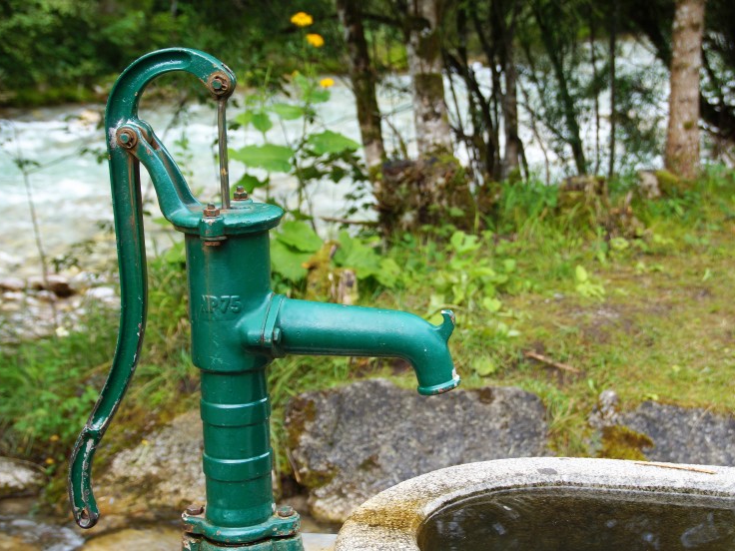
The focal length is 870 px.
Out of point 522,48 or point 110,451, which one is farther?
point 522,48

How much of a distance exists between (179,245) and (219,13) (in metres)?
2.03

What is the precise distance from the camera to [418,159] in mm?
3967

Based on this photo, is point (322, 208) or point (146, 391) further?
point (322, 208)

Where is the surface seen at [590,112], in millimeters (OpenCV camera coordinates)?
(1612, -1179, 6261)

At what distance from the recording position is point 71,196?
8665mm

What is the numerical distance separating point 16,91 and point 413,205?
33.2ft

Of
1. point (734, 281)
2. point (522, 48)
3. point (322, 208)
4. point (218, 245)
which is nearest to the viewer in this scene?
point (218, 245)

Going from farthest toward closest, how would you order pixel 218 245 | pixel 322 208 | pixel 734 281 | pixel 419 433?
1. pixel 322 208
2. pixel 734 281
3. pixel 419 433
4. pixel 218 245

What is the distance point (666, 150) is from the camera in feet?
15.0

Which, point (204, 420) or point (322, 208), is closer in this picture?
point (204, 420)

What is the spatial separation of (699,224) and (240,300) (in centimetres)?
317

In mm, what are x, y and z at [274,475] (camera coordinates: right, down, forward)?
(-311, 668, 2911)

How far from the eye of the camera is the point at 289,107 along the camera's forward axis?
365cm

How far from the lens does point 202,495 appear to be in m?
3.01

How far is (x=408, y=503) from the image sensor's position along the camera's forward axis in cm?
152

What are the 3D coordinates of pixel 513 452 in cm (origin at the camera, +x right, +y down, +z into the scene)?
(46, 56, 275)

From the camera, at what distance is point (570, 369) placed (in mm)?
2982

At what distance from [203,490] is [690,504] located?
1862mm

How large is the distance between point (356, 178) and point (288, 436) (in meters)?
1.68

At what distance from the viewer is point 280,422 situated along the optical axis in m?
3.03

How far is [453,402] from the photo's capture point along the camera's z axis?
2876mm

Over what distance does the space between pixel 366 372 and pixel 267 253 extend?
1.68 meters
